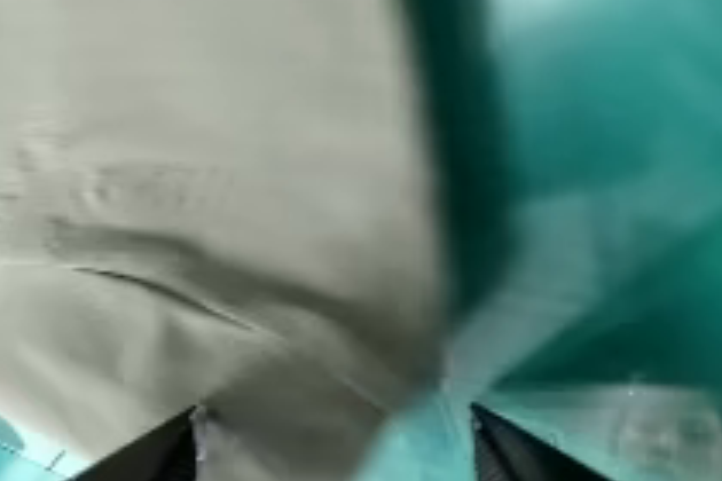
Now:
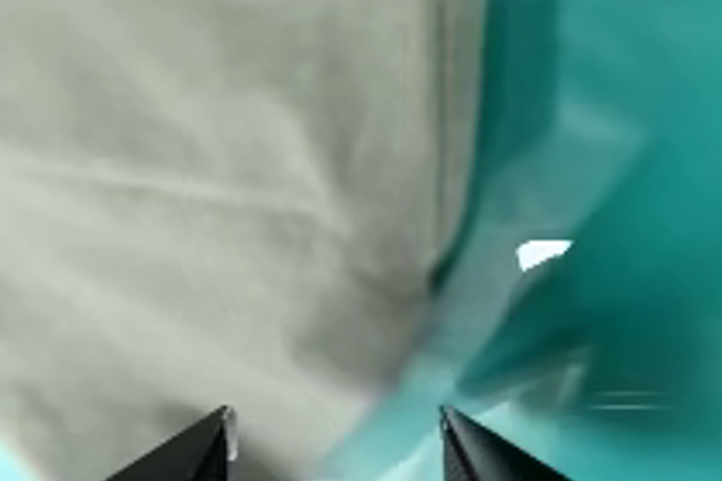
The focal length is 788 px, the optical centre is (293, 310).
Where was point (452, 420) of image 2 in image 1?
on the gripper
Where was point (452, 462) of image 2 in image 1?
on the gripper
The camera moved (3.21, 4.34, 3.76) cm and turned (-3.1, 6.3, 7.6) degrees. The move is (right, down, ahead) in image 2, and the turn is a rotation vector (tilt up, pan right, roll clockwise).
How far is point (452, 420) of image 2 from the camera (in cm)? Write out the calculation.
Match in image 1: it moves with the camera, so can't triangulate
Estimated depth ≈ 16.4 cm
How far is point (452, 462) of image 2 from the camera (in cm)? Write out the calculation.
Match in image 1: it moves with the camera, so can't triangulate
Estimated depth ≈ 16.6 cm
